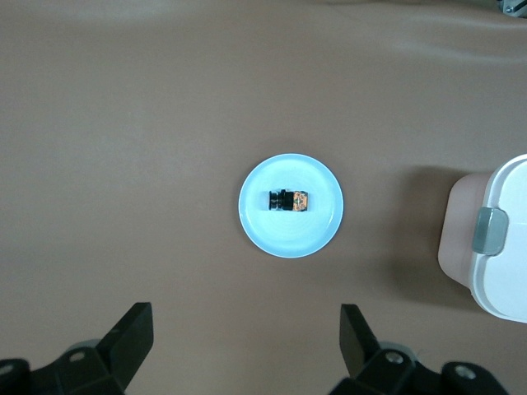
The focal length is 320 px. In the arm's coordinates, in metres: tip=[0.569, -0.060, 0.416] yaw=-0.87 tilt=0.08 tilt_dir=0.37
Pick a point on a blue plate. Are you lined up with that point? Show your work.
Blue plate: at (284, 234)
Where the gripper would land: (254, 233)
Gap right in the picture ≈ 0.053 m
Gap up in the picture ≈ -0.002 m
Picture right, in the arm's axes = (cos(yaw), sin(yaw)) = (cos(-0.87), sin(-0.87)) = (0.645, -0.764)
Picture up, in the arm's axes = (-sin(yaw), cos(yaw)) = (0.764, 0.645)
Move = gap right · picture right + gap up · picture up = 0.053 · (0.645, -0.764) + (-0.002) · (0.764, 0.645) = (0.033, -0.042) m
Goal = tip + move = (0.569, -0.060) + (0.033, -0.042) = (0.602, -0.102) m
Length of the move = √(0.033² + (-0.042)²) = 0.053 m
Lined up (within 0.02 m)? 0.053 ≥ 0.02, so no
